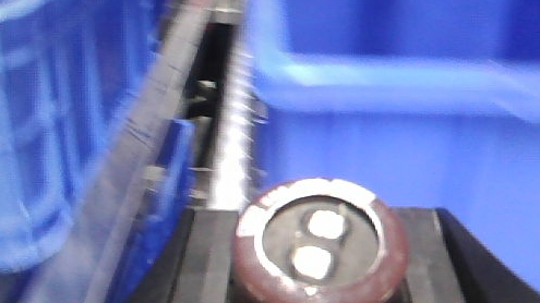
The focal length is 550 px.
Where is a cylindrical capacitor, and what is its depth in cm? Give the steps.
Position in the image: (321, 249)
Opposite edges: (236, 279), (402, 279)
Span in the image = 402 - 236 = 166 px
Actual span ≈ 2.5 cm
Depth = focal length * actual span / span in the image = 550 * 2.5 / 166 = 8.3 cm
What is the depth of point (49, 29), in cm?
33.9
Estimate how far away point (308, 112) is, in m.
0.259
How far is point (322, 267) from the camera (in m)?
0.087
